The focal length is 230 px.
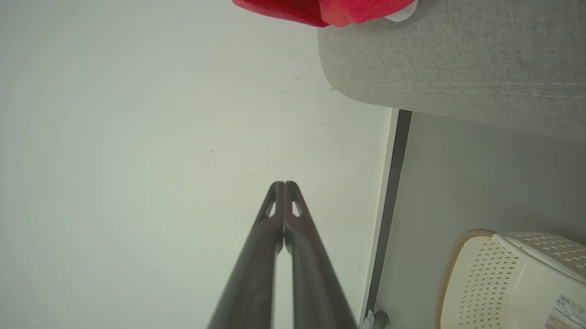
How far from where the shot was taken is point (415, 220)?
702mm

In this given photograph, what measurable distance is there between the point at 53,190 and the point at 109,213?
0.483ft

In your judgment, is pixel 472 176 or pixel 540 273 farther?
pixel 472 176

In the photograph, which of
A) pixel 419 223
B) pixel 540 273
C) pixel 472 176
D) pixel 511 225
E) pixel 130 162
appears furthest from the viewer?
pixel 419 223

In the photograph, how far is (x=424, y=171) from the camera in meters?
0.643

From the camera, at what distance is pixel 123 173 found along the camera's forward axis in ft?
1.983

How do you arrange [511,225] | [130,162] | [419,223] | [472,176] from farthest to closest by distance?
1. [419,223]
2. [130,162]
3. [472,176]
4. [511,225]

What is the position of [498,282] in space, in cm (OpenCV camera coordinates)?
(38.6, 19.0, 40.8)

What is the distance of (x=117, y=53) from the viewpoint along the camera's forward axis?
0.493 metres

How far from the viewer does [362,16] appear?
0.513ft

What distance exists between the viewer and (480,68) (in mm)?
139

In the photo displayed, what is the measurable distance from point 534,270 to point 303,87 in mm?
600

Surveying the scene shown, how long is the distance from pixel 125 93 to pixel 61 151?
23.3cm

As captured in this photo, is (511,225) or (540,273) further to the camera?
(511,225)

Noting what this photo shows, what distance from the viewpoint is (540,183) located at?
0.367 meters

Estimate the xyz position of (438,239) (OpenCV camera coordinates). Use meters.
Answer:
(0.400, 0.158, 0.613)

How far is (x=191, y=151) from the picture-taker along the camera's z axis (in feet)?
2.018

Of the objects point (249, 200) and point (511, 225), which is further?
point (249, 200)

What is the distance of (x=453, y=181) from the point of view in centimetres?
54.8

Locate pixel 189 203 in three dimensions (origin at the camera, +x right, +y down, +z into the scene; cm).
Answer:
(-31.0, 6.4, 67.7)

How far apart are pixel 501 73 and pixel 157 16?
0.624 meters

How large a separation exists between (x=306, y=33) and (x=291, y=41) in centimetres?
3.9

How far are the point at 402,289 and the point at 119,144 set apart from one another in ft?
3.258
